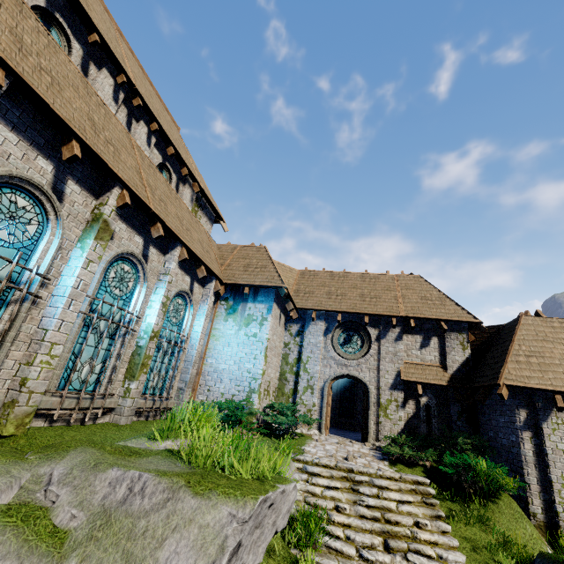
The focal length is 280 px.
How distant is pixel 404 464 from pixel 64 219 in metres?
13.0

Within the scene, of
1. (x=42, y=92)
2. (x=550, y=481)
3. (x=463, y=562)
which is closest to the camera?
(x=42, y=92)

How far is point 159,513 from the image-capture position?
3385 millimetres

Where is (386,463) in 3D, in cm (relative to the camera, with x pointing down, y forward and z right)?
(667, 1039, 385)

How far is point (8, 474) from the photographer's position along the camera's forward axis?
3.49 meters

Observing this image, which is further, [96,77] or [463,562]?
[96,77]

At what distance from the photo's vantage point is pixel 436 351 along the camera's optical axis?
13.5 meters

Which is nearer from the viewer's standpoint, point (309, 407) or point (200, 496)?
point (200, 496)

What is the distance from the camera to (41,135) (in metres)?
5.85

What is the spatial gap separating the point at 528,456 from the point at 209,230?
18384 millimetres

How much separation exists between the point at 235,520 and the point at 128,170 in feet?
28.0

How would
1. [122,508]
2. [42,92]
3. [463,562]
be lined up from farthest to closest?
[463,562]
[42,92]
[122,508]

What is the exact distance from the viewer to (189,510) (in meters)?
3.39

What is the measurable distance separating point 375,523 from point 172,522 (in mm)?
6757

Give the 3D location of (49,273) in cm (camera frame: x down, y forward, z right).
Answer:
(-18, 617, -508)

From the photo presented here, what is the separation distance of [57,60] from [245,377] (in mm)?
11415

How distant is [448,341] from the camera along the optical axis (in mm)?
13383

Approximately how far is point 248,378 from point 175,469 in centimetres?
756

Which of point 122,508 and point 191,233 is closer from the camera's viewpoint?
point 122,508

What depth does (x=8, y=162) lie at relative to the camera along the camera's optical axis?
5320 millimetres

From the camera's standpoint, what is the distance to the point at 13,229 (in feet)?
18.2

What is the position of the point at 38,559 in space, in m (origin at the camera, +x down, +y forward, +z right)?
(2.85, 2.90, -2.50)

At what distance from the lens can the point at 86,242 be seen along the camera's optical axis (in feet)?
21.8
